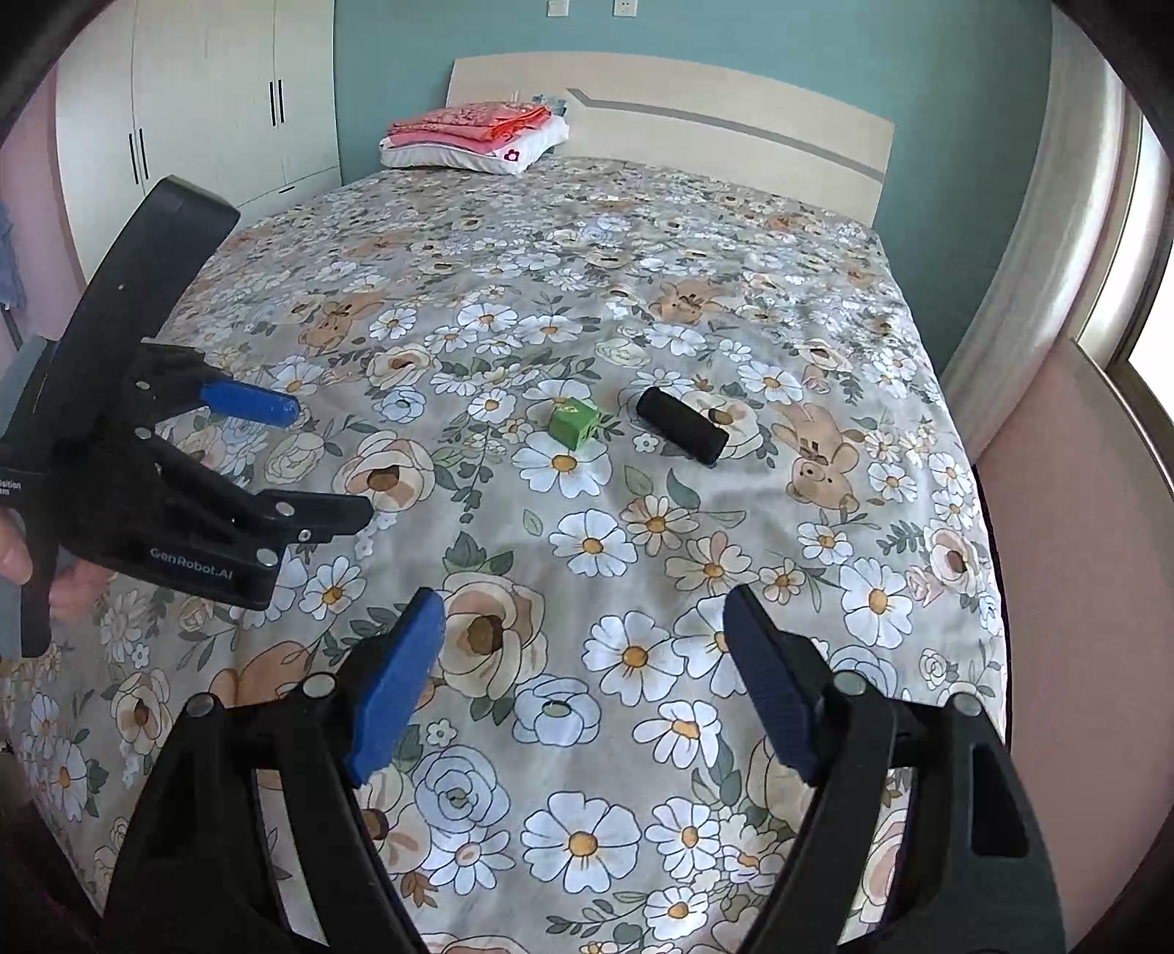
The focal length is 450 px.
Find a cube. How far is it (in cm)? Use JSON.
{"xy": [577, 426], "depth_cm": 37.5}
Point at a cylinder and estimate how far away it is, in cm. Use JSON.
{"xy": [681, 435], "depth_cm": 38.6}
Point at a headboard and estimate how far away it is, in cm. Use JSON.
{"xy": [734, 125], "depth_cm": 113.1}
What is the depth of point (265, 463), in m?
0.35
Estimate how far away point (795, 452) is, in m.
0.40
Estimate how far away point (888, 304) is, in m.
0.74
